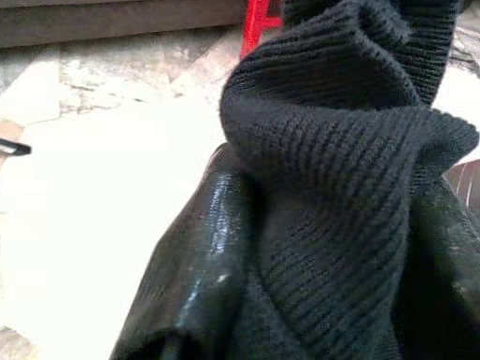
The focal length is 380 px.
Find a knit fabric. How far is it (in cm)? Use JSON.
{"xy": [329, 119], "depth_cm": 6.0}
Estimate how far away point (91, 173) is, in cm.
85.1
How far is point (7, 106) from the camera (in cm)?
91.8
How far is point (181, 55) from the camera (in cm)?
107.7
